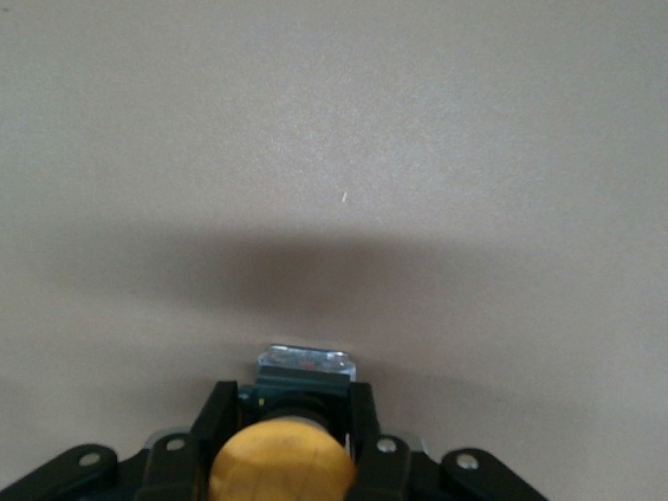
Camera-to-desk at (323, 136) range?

Approximately 18.1 cm.

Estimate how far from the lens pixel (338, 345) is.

Approximately 18.8 cm.

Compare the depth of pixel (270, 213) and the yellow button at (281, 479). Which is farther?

Pixel (270, 213).

